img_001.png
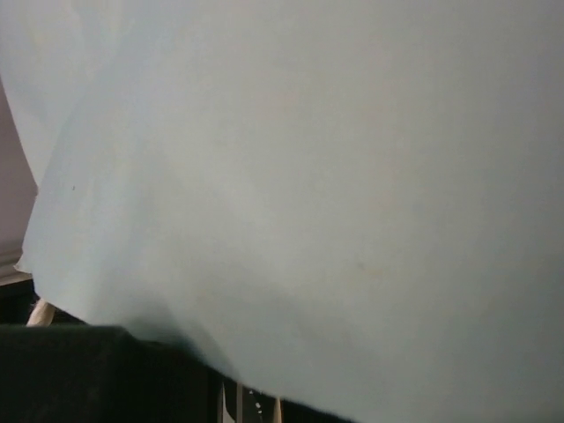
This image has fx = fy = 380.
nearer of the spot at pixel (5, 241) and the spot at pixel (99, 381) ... spot at pixel (99, 381)
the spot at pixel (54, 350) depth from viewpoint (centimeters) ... 3.2
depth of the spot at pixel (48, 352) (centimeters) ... 3.2
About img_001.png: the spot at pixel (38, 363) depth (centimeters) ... 3.1
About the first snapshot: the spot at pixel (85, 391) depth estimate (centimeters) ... 3.0
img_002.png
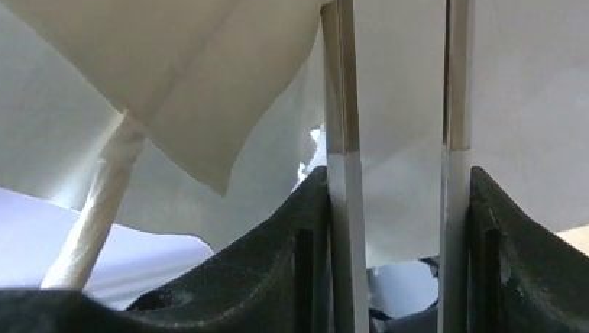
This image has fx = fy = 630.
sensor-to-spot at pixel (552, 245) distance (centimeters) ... 9.1
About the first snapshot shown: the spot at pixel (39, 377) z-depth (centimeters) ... 3.0
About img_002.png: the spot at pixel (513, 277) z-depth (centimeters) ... 8.0
